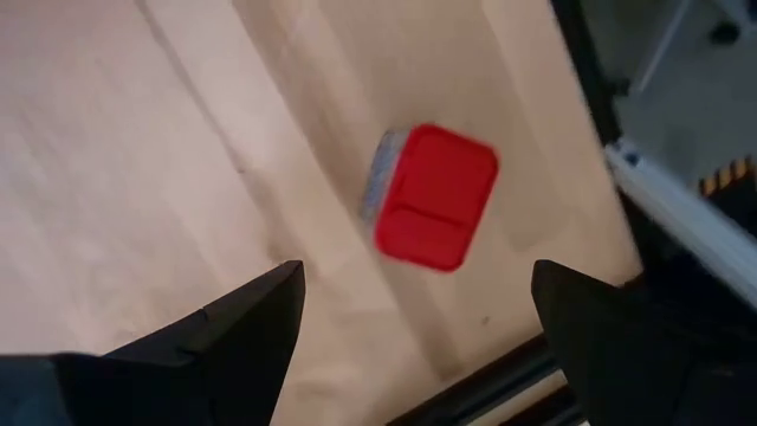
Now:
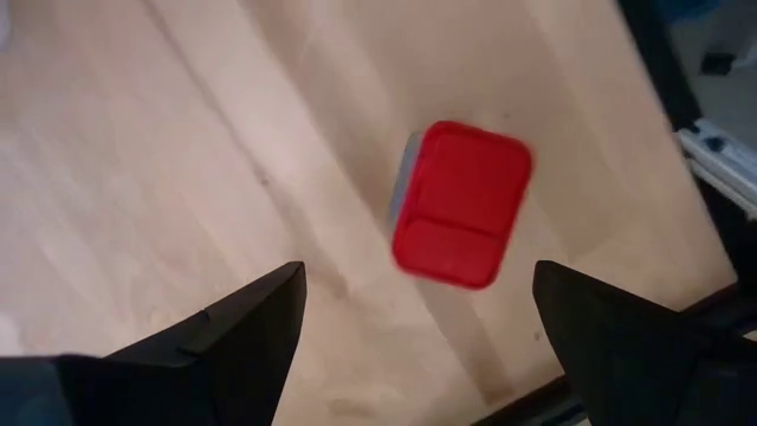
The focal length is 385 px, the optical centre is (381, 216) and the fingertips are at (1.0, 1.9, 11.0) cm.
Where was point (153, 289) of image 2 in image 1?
[115, 275]
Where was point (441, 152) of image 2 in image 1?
[423, 150]
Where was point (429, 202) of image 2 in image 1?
[411, 195]
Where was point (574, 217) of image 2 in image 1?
[521, 215]
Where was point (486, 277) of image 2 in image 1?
[455, 263]
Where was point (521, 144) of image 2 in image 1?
[490, 149]
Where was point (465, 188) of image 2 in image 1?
[442, 184]
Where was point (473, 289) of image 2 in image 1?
[442, 273]
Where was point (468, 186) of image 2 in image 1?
[444, 182]
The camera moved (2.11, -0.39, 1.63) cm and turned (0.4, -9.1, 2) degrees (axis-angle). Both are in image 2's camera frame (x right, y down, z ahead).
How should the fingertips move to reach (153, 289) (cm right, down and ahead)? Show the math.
Match in image 1: (115, 275)
Lens distortion: small
Corrected for the turn = (115, 275) rotated by (-0.4, 9.1, -2) degrees = (199, 280)
Shift in x = 199 - 153 = 46 px
Pixels from centre = 199 - 381 = -182 px
Depth = (focal length * move right - pixels from centre * move ahead) / shift = (385 * 2.11 - (-182) * 1.63) / 46 = (812.35 - (-296.66)) / 46 = 1109.01 / 46 = 24.1 cm
Right of the camera ~ -14.5 cm
Down from the camera ~ 4.6 cm
From the fingertips = (right, down, depth) - fingertips = (-14.5, 4.6, 24.1) - (1.0, 1.9, 11.0) = (-15.5, 2.7, 13.1) cm
If I closed now, would that point be between the fingertips? no
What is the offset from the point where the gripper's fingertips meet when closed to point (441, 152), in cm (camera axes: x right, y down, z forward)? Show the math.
Match in image 1: (423, 150)
Lens distortion: small
Corrected for the turn = (423, 150) rotated by (-0.4, 9.1, -2) degrees = (484, 148)
Shift in x = 484 - 441 = 43 px
Pixels from centre = 484 - 381 = 103 px
Depth = (focal length * move right - pixels from centre * move ahead) / shift = (385 * 2.11 - 103 * 1.63) / 43 = (812.35 - 167.89) / 43 = 644.46 / 43 = 15.0 cm
Right of the camera = (x - centre x) * depth / focal length = (441 - 381) * 15.0 / 385 = 2.3 cm
Down from the camera = (y - centre y) * depth / focal length = (152 - 216) * 15.0 / 385 = -2.5 cm
From the fingertips = (right, down, depth) - fingertips = (2.3, -2.5, 15.0) - (1.0, 1.9, 11.0) = (1.3, -4.4, 4.0) cm
If I closed now, would that point be between the fingertips? no
